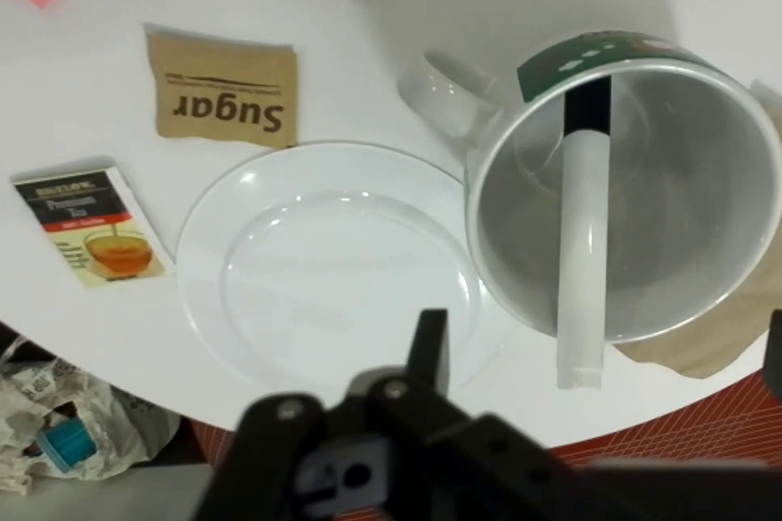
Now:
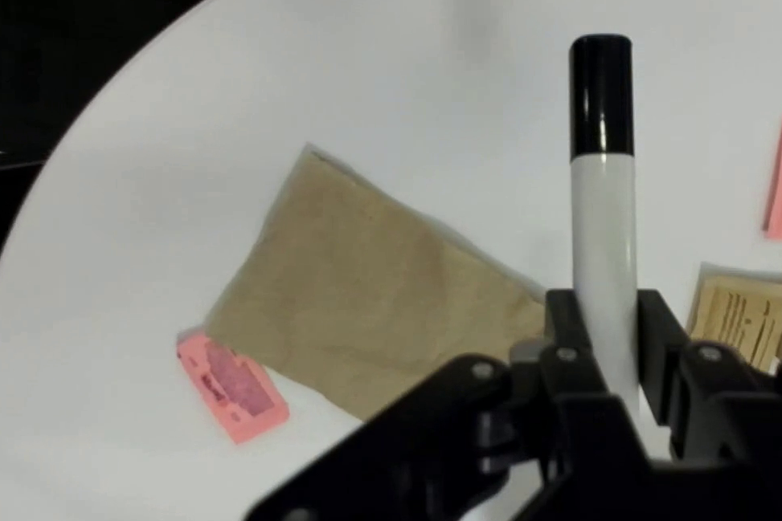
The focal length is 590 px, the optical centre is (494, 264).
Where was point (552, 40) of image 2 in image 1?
out of view
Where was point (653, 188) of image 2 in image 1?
out of view
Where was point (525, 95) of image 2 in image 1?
out of view
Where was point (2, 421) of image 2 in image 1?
out of view
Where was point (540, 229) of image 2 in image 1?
out of view
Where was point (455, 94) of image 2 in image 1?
out of view
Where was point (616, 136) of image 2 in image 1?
moved
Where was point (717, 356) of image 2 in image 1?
on the gripper
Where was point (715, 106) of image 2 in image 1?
out of view
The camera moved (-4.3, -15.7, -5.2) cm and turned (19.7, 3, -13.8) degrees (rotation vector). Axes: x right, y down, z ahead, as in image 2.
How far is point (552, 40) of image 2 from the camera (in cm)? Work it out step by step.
Same point in image 1: out of view, so can't triangulate
Estimated depth ≈ 25.8 cm
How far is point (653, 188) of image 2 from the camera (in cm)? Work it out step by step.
Same point in image 1: out of view, so can't triangulate
Estimated depth ≈ 27.6 cm
